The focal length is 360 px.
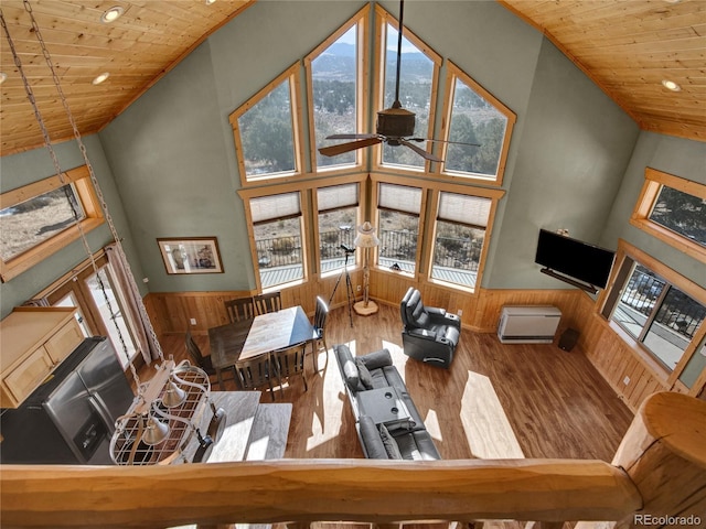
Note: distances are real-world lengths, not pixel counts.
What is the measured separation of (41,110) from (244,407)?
144 inches

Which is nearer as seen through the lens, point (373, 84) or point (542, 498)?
point (542, 498)

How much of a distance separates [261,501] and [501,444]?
4854mm

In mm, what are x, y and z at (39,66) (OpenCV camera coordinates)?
(-2555, -1612, 2914)

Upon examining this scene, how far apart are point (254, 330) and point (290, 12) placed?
14.8 ft

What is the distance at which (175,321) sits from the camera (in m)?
6.49

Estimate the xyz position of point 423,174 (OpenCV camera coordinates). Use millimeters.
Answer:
(1195, -1534, 6105)

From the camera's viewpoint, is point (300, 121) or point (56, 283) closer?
point (56, 283)

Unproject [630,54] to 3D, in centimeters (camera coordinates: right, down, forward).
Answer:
(290, -219, 374)

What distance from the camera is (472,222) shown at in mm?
6086

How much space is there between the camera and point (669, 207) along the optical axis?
15.7 feet

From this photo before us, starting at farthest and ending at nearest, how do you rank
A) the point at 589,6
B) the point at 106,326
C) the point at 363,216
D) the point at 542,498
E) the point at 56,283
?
the point at 363,216
the point at 106,326
the point at 56,283
the point at 589,6
the point at 542,498

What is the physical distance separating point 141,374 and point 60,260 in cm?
232

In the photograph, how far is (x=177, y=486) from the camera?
646mm

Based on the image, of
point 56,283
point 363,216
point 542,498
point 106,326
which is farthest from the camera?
point 363,216

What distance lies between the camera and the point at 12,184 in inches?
148

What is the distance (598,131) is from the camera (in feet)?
17.0

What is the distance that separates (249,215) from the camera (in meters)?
5.74

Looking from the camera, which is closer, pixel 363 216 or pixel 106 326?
pixel 106 326

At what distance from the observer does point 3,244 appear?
3.76 meters

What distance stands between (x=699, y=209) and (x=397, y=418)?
4.46 meters

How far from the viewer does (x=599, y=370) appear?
5.74 m

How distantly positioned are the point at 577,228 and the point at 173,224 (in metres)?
6.50
